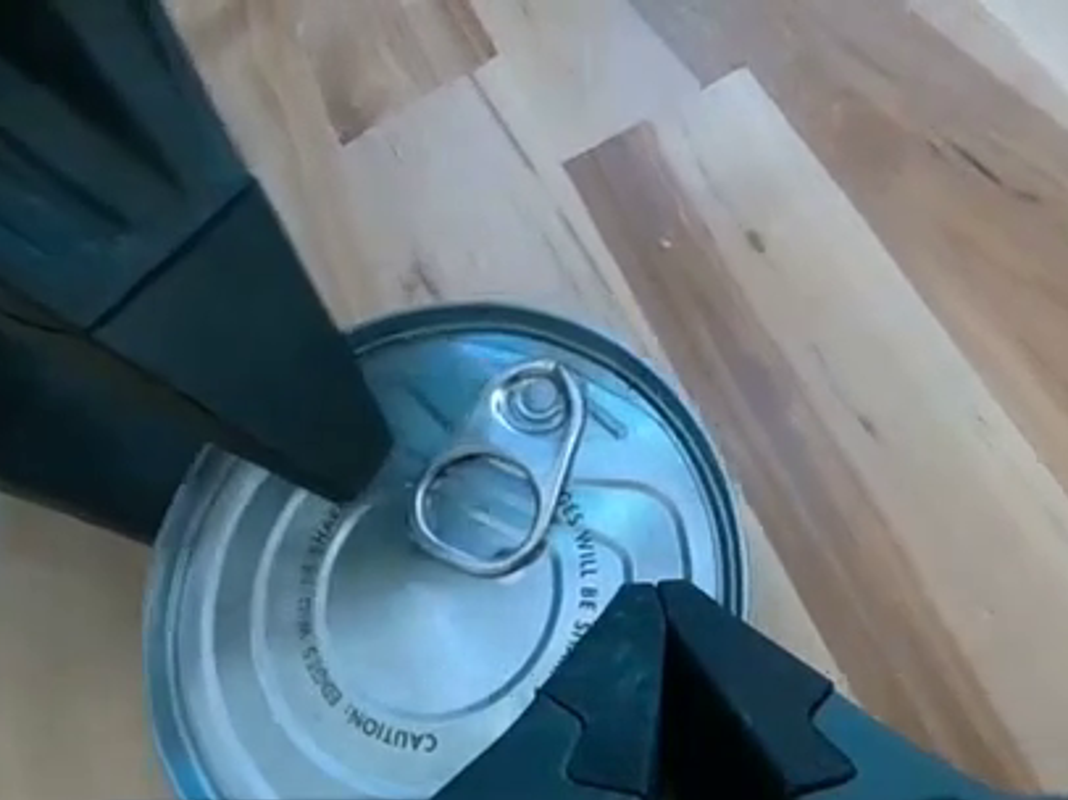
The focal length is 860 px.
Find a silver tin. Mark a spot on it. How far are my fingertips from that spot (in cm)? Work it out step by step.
Where the fingertips would meet: pixel (669, 620), depth ≈ 10.9 cm
Silver tin: pixel (348, 661), depth ≈ 11.5 cm
Ahead = object depth − fingertip depth = 11.5 − 10.9 = 0.6 cm
Right of the fingertips ≈ -4.2 cm
Down from the fingertips ≈ 0.7 cm
Total distance = √(ahead² + right² + down²) = √(0.6² + (-4.2)² + 0.7²) = 4.3 cm
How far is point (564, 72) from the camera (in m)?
0.15
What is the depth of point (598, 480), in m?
0.12
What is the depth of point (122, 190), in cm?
8.5
